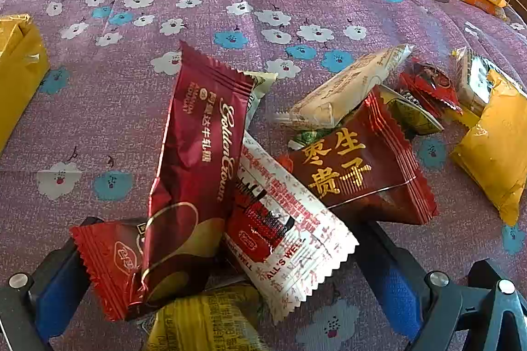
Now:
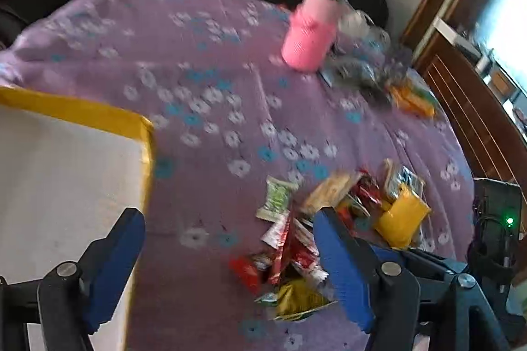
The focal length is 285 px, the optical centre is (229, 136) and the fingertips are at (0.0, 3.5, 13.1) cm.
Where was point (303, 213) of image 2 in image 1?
[286, 124]
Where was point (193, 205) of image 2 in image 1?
[73, 126]
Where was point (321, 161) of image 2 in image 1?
[337, 45]
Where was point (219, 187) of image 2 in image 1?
[127, 95]
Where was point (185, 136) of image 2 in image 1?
[103, 37]
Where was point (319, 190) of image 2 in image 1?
[329, 82]
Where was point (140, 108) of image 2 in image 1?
[58, 22]
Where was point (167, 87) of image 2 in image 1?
out of view
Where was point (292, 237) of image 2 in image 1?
[233, 176]
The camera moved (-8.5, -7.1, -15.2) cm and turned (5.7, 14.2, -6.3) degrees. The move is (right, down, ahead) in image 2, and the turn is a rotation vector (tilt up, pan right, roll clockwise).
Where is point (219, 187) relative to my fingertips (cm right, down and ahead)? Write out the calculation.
In image 1: (127, 95)
Lens distortion: small
With the camera's turn undone = (127, 95) rotated by (-5.7, -14.2, 6.3) degrees = (44, 104)
Parallax in x = 44 - 219 = -175 px
Pixels from centre = 44 - 229 = -185 px
Depth = (focal length * move right - pixels from centre * move ahead) / parallax = (285 * (-8.5) - (-185) * (-15.2)) / (-175) = (-2422.5 - 2812) / (-175) = -5234.5 / (-175) = 29.9 cm
Right of the camera = (x - centre x) * depth / focal length = (219 - 229) * 29.9 / 285 = -1.0 cm
Down from the camera = (y - centre y) * depth / focal length = (187 - 136) * 29.9 / 285 = 5.4 cm
From the fingertips = (right, down, depth) - fingertips = (-1.0, 5.4, 29.9) - (0.0, 3.5, 13.1) = (-1.0, 1.9, 16.8) cm
Between the fingers? no
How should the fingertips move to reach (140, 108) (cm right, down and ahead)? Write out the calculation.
In image 1: (58, 22)
Lens distortion: too large to triangulate
Estimated depth ~ 33.0 cm
Right of the camera ~ -10.7 cm
Down from the camera ~ -3.3 cm
From the fingertips = (right, down, depth) - fingertips = (-10.7, -3.3, 33.0) - (0.0, 3.5, 13.1) = (-10.7, -6.8, 19.9) cm
Between the fingers? no
